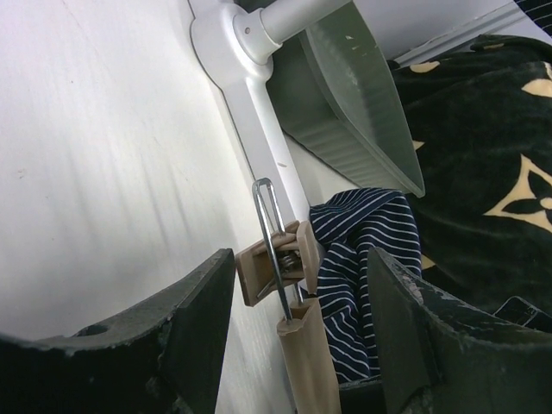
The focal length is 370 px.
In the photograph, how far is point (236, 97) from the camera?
25.2 cm

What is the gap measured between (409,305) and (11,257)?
12.1cm

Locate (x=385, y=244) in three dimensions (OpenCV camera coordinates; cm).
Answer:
(7.7, 2.6, 25.6)

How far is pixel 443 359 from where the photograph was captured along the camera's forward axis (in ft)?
0.22

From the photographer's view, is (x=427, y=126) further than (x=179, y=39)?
Yes

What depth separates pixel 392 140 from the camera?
21.86 inches

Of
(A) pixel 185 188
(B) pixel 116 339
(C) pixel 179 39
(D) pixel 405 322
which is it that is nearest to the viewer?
(B) pixel 116 339

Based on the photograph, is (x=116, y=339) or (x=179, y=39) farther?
(x=179, y=39)

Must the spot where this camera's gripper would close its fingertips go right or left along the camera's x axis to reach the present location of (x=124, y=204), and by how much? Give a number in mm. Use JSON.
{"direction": "left", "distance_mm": 75}

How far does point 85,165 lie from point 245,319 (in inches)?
4.38

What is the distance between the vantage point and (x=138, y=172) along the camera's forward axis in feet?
0.58

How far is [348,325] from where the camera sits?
229 millimetres

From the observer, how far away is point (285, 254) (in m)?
0.14

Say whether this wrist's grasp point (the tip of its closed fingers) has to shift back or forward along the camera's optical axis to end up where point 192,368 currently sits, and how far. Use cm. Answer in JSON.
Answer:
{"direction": "back", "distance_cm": 5.6}

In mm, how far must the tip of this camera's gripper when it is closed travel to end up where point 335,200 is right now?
139

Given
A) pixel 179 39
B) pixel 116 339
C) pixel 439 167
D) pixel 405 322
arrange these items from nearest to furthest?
pixel 116 339
pixel 405 322
pixel 179 39
pixel 439 167

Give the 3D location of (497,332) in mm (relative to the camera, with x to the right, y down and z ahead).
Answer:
(41, 23, 65)

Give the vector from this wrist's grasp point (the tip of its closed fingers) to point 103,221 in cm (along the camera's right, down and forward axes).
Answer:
(-7.9, -1.3, 0.5)

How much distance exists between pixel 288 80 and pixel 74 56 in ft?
0.48

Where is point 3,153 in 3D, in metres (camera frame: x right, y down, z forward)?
(-0.091, -0.018, 0.131)

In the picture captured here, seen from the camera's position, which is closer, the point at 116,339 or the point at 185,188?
the point at 116,339

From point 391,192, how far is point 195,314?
0.21 meters

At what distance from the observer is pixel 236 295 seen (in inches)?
8.15

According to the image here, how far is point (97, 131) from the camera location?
165 mm

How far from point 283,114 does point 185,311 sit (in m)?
0.23

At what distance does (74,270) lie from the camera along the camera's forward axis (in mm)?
138

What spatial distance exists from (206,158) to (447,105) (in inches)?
18.54
